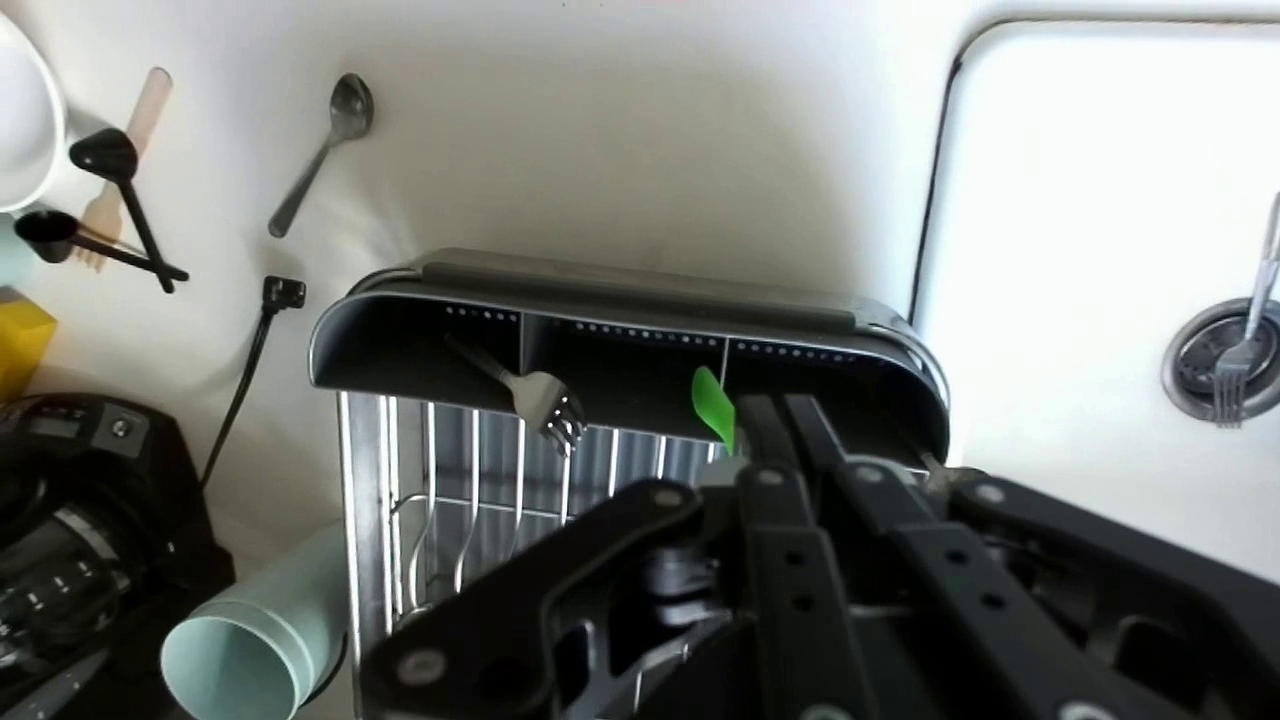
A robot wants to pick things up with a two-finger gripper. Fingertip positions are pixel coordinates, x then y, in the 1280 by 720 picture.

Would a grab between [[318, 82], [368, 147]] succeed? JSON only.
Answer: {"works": false, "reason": "slips"}

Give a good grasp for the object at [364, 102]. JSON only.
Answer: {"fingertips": [[336, 65], [383, 135]]}

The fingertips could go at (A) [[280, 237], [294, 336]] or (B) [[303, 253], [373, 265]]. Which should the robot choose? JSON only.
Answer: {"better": "A", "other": "misses"}

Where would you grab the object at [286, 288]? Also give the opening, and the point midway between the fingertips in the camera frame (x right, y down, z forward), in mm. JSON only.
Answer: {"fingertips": [[282, 255], [312, 318]], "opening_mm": 47, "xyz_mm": [-241, -54, 508]}

